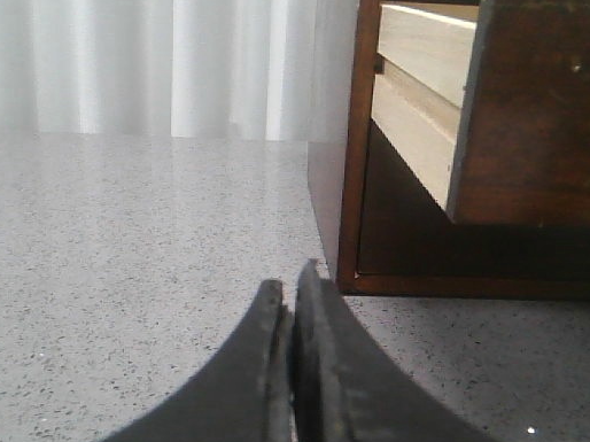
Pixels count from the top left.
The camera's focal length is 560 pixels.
estimated depth of pixel x=503, y=146 = 6.8in
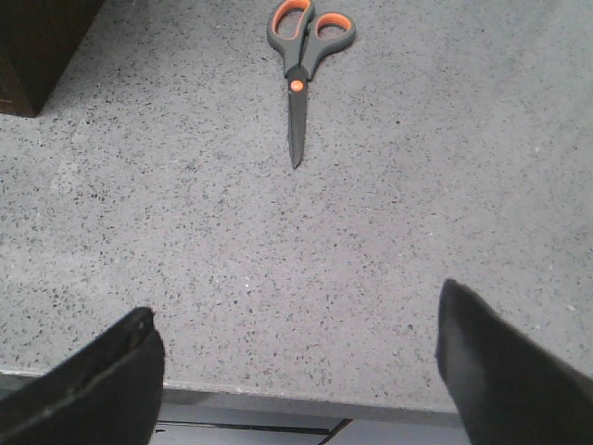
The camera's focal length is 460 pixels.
estimated depth of pixel x=521, y=213 = 13.0in
